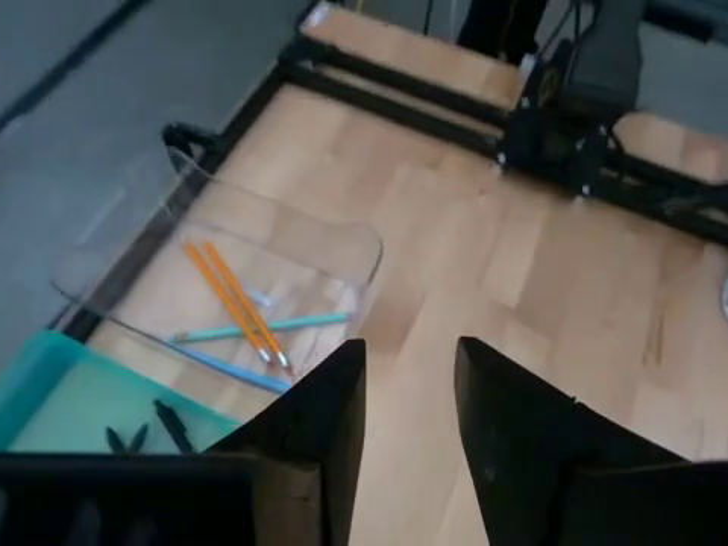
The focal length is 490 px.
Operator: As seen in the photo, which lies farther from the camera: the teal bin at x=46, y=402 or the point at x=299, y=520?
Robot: The teal bin at x=46, y=402
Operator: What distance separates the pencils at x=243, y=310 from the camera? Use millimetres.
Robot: Roughly 508 mm
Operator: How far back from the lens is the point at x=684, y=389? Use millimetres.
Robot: Roughly 494 mm
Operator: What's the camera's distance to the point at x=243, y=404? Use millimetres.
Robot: Roughly 463 mm
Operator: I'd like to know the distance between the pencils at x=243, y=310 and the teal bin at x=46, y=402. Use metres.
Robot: Roughly 0.197 m
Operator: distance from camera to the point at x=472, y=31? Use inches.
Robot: Roughly 32.0 in
